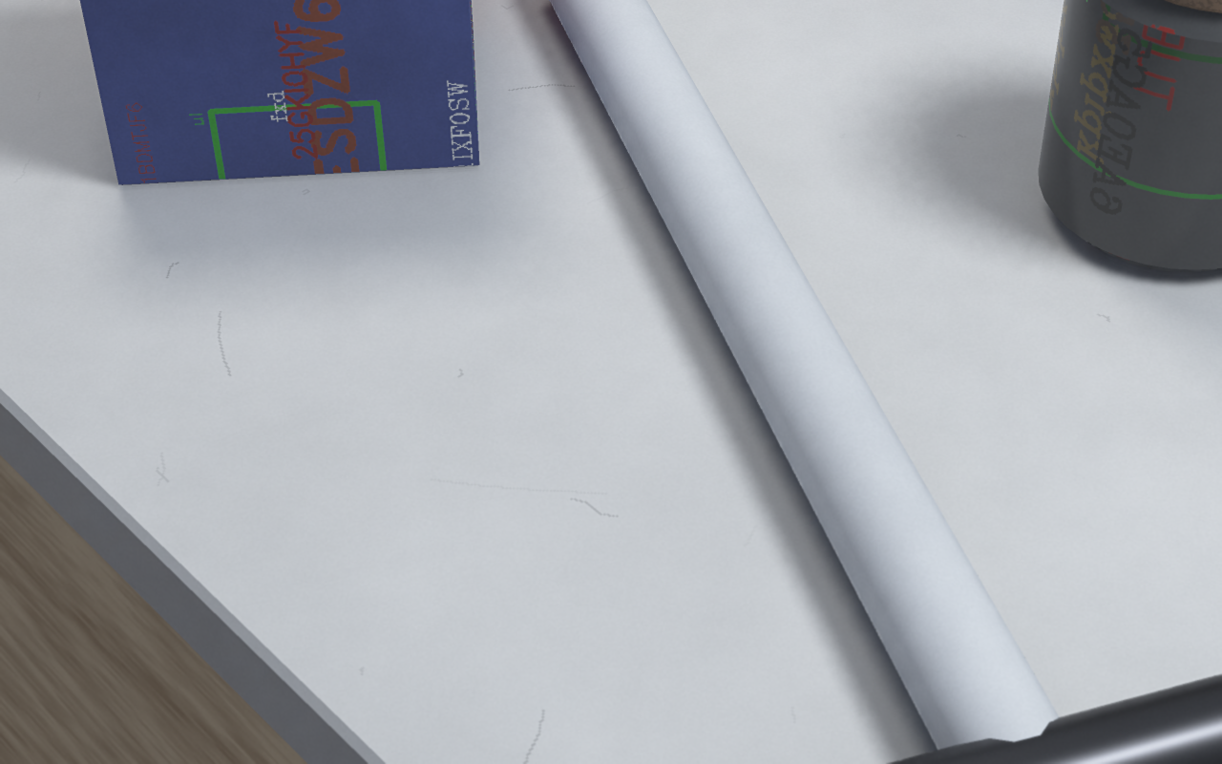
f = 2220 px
Q: What's the camera depth reading for the spot at x=428, y=161 in cm?
A: 61.2 cm
Q: What's the camera depth reading for the spot at x=1133, y=712 in cm?
A: 44.3 cm
Q: What's the camera depth reading for the spot at x=1210, y=476 in cm?
A: 52.6 cm
Q: What's the camera depth reading for the spot at x=911, y=344 in cm?
A: 56.0 cm
Q: What's the camera depth reading for the spot at x=411, y=481 in cm?
A: 52.7 cm
Q: What's the camera depth reading for the spot at x=1053, y=34 in cm?
A: 65.7 cm
Q: How far off is the spot at x=1037, y=82 from whoever took this picture in cm?
A: 64.0 cm
